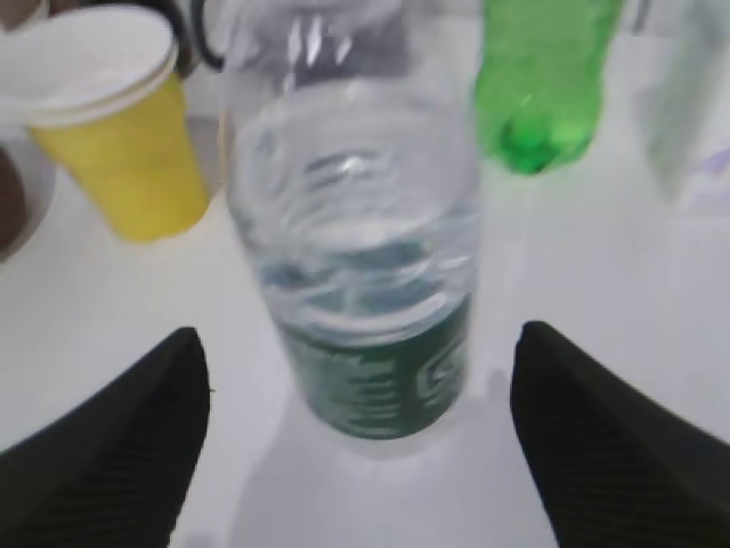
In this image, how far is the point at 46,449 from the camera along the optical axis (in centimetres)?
7.5

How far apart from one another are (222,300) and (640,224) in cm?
15.5

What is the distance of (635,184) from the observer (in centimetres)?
22.0

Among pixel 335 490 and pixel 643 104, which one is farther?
pixel 643 104

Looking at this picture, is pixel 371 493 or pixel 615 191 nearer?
pixel 371 493

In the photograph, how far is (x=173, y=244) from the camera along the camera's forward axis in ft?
0.73

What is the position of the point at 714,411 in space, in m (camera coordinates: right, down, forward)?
(0.097, 0.044, 0.158)

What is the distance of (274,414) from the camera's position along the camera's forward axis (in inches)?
6.68

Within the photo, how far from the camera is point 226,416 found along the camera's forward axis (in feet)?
0.56

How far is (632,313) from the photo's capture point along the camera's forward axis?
7.15 inches

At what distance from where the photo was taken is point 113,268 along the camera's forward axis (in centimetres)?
21.7

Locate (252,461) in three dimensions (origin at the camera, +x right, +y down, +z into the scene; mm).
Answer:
(-33, 60, 161)

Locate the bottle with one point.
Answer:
[358,264]

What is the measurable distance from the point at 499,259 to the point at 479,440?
68mm

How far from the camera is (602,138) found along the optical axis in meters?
0.24

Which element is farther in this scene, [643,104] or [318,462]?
[643,104]

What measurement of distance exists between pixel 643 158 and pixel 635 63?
2.98 inches

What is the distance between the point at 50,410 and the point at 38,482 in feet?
0.42
